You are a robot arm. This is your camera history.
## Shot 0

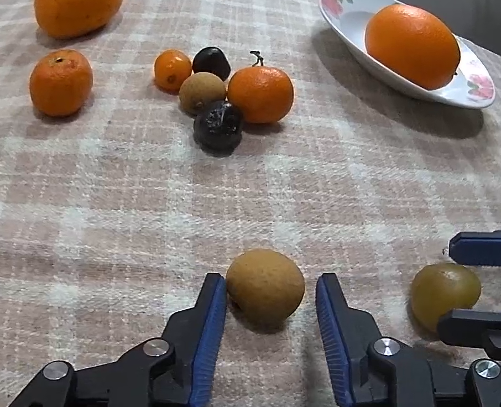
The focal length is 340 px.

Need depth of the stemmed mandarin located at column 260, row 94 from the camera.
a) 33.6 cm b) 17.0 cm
b)

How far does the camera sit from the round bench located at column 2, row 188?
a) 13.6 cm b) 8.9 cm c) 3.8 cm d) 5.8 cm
a)

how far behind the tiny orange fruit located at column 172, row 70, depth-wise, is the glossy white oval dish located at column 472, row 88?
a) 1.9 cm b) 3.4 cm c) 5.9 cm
c)

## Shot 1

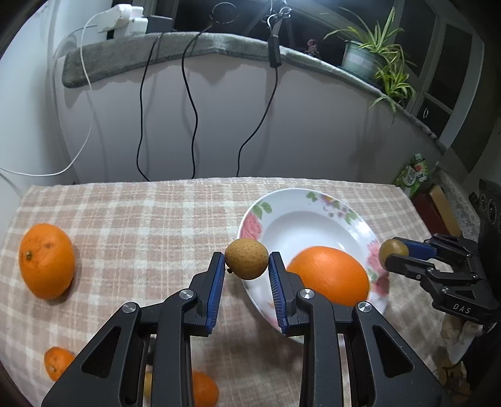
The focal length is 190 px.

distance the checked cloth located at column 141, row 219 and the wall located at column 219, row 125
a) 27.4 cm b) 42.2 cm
a)

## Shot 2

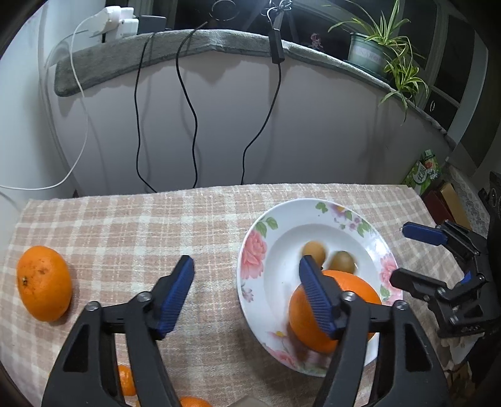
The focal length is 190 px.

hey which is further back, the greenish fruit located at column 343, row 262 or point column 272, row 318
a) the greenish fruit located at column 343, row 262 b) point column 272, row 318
a)

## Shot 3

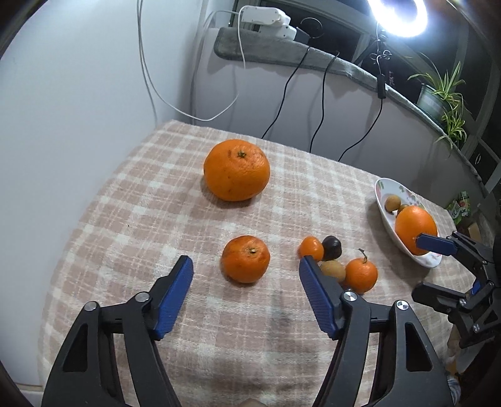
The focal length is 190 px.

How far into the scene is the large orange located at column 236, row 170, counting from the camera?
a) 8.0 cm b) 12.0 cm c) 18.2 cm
c)

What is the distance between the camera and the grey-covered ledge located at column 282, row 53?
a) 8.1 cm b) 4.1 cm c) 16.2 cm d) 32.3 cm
d)

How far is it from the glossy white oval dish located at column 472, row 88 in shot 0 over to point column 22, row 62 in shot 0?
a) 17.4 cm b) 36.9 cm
b)

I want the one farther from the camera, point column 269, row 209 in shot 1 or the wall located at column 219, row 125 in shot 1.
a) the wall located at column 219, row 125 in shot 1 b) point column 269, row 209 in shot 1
a)

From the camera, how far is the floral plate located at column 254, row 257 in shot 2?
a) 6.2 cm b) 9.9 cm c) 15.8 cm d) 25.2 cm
c)

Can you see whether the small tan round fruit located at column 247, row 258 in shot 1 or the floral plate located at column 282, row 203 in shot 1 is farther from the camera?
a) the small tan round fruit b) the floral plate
b)

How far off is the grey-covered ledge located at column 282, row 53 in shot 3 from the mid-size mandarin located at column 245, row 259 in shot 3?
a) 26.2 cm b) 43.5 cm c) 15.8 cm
b)

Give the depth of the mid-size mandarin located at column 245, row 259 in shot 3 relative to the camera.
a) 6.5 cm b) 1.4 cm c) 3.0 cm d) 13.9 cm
d)

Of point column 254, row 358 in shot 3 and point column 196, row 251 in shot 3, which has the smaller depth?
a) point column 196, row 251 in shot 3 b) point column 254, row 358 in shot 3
b)

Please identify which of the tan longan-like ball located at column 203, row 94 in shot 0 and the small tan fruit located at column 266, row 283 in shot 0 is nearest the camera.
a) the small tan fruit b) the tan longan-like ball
a)

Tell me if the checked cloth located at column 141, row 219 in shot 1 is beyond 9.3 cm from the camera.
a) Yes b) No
a)

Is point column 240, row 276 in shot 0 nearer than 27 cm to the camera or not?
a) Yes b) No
a)

